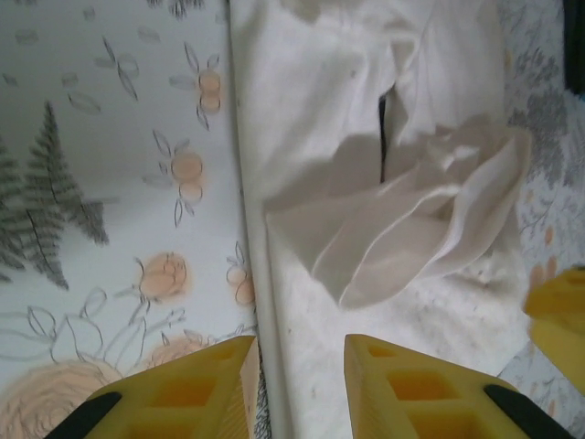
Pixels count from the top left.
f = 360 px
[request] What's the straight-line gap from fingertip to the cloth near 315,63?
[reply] 137 mm
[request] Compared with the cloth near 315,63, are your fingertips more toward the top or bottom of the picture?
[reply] bottom
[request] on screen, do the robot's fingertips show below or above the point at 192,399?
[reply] above
